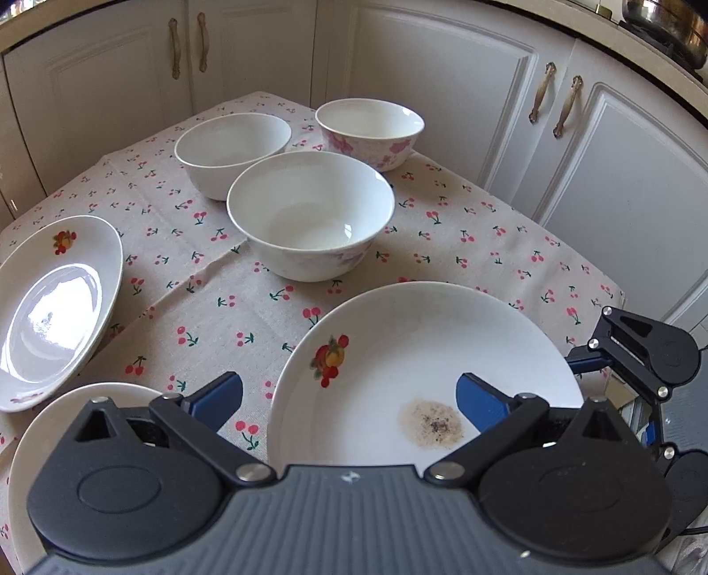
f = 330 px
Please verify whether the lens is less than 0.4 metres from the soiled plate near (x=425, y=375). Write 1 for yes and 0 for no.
1
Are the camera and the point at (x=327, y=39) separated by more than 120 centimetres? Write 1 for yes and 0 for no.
0
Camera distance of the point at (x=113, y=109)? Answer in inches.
about 17.0 inches
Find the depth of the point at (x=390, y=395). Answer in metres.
about 0.182 metres
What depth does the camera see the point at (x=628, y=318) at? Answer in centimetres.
about 16.1 centimetres
